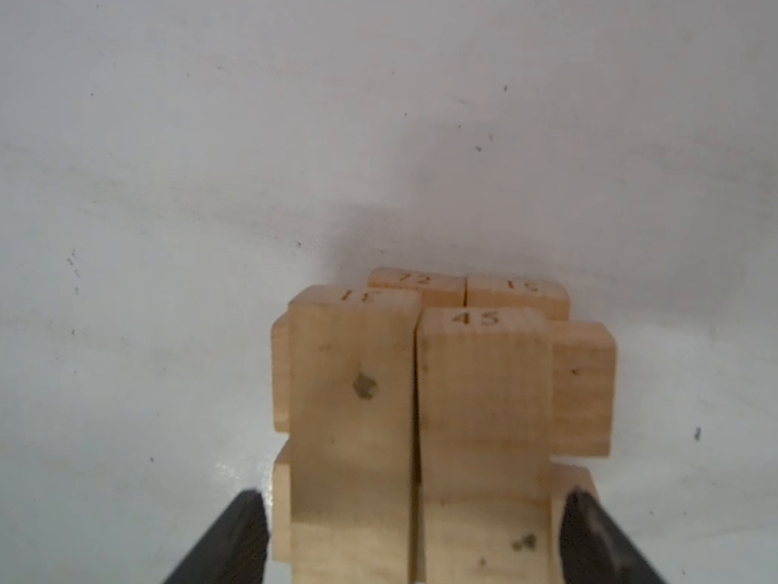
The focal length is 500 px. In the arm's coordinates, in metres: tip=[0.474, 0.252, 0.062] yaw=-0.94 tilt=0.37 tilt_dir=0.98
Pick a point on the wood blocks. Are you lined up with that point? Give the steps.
Wood blocks: at (486, 413)
Where the gripper would land: (405, 510)
Error right in the picture ≈ 0.015 m
Error up in the picture ≈ 0.019 m
Picture right, in the arm's axes = (cos(yaw), sin(yaw)) = (cos(-0.94), sin(-0.94)) = (0.590, -0.808)
Picture up, in the arm's axes = (-sin(yaw), cos(yaw)) = (0.808, 0.590)
Move = error right * picture right + error up * picture up = 0.015 * (0.590, -0.808) + 0.019 * (0.808, 0.590) = (0.024, -0.001) m
New position = tip + move = (0.474, 0.252) + (0.024, -0.001) = (0.498, 0.251) m
Distance to move = sqrt(0.024^2 + (-0.001)^2) = 0.024 m
Lined up (within 0.02 m)? 0.024 >= 0.02, so no
